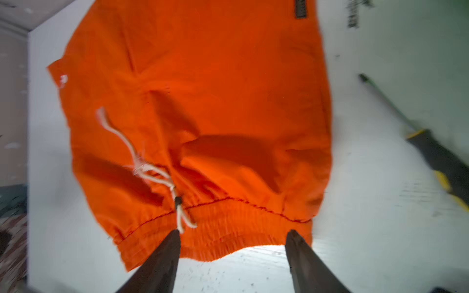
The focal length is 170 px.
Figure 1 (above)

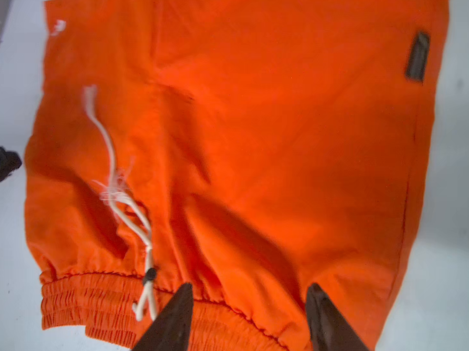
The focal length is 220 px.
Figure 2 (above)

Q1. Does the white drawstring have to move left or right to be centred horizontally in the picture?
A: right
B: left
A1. A

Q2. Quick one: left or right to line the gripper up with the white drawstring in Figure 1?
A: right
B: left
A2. B

